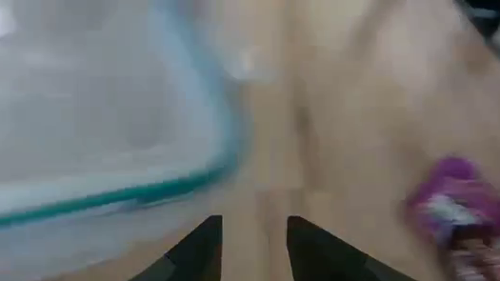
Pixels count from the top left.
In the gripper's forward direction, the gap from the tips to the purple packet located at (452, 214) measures 3.5 in.
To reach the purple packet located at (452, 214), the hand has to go right.
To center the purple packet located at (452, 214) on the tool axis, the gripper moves 5.6 in right and 1.6 in down.
